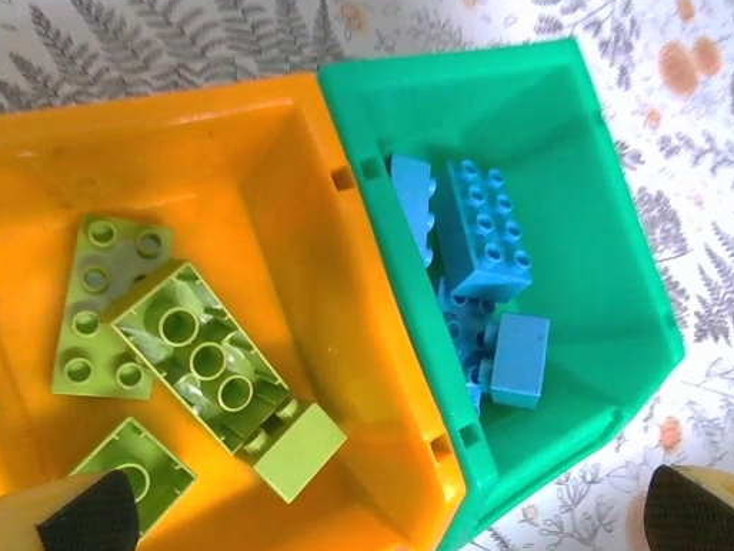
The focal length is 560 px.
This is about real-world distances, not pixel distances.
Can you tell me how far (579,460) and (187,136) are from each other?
21.3cm

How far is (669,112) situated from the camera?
0.38 metres

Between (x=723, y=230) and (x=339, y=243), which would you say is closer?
(x=339, y=243)

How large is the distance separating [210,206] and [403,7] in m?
0.15

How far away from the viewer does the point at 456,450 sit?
17.2 cm

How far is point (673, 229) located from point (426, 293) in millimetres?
263

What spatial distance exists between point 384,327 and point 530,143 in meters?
0.13

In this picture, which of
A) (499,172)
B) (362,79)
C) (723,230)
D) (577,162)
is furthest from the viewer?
(723,230)

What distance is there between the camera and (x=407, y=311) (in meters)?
0.17

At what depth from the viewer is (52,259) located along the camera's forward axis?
0.20 m

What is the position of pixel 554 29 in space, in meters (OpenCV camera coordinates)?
(0.115, -0.150, 0.340)

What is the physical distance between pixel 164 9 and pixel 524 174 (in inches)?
6.77

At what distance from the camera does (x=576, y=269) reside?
249 millimetres

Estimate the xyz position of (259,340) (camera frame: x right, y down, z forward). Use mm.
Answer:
(-44, 27, 227)

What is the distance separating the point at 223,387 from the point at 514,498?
131 millimetres

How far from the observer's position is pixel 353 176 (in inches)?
6.79

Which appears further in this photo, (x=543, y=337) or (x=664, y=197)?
(x=664, y=197)

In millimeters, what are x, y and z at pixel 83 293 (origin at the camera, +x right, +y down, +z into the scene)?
(-98, 6, 193)

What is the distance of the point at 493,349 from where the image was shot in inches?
8.81

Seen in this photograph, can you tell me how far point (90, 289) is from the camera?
19.0 centimetres

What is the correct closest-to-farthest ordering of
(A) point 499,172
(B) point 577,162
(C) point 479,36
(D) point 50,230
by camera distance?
(D) point 50,230 → (B) point 577,162 → (A) point 499,172 → (C) point 479,36

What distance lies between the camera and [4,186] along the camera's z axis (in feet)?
0.48

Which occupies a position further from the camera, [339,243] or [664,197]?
[664,197]
